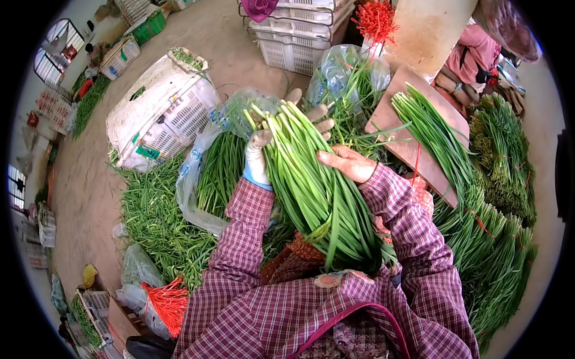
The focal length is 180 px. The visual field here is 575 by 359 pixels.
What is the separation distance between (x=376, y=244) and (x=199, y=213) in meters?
0.633

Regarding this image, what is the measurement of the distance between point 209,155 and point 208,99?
358mm

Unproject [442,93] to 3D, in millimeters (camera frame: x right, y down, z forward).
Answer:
(1151, -616, 912)

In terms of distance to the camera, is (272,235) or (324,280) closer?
(324,280)

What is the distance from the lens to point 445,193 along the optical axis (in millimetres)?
427

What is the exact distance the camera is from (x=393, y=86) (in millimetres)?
506

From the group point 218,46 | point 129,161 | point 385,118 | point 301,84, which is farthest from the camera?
point 218,46

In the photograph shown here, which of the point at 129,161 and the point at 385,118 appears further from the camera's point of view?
the point at 129,161

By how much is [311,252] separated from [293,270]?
6.6cm

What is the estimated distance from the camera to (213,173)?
69.7 centimetres

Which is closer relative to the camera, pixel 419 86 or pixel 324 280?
pixel 324 280

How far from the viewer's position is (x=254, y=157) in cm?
27.3

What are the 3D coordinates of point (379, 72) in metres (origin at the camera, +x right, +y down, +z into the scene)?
(0.328, -0.378, 0.535)

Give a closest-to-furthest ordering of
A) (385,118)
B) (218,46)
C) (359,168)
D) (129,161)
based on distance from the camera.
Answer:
1. (359,168)
2. (385,118)
3. (129,161)
4. (218,46)

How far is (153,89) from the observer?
593 mm

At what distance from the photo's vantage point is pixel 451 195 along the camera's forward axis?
1.390 feet

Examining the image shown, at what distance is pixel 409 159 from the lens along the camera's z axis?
0.451m

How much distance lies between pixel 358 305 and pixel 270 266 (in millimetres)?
389

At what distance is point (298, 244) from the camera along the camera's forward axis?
498 mm

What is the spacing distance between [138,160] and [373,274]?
3.448 feet

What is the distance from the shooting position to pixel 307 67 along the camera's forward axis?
36.20 inches

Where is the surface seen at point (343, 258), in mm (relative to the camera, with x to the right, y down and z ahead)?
(114, 176, 347)

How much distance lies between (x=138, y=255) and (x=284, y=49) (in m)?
1.352
